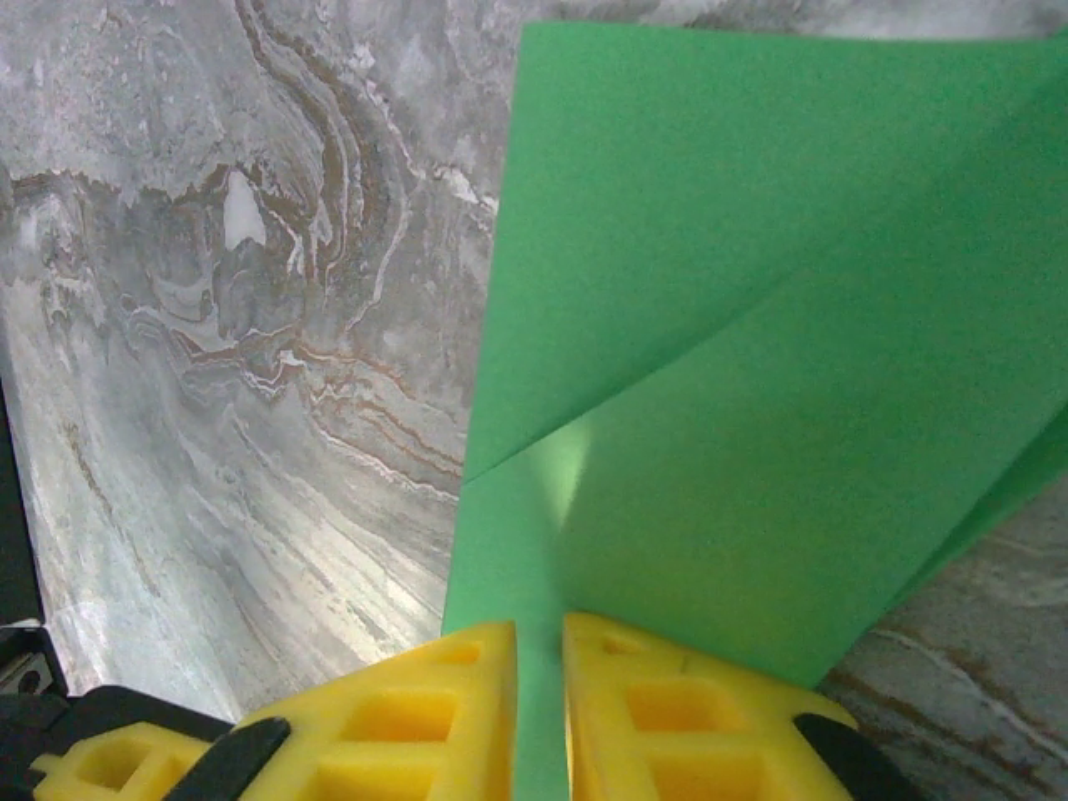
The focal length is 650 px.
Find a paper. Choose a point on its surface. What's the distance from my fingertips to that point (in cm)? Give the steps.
Where the fingertips would meet: pixel (543, 648), depth ≈ 9.3 cm
Paper: pixel (751, 367), depth ≈ 6.8 cm
Forward = object depth − fingertip depth = 6.8 − 9.3 = -2.5 cm
Right of the fingertips ≈ 2.1 cm
Down from the fingertips ≈ -3.9 cm
Straight-line distance = √(forward² + right² + down²) = √((-2.5)² + 2.1² + (-3.9)²) = 5.1 cm
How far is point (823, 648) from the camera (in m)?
0.068
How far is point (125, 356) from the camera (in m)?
0.227
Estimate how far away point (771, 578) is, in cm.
7.0
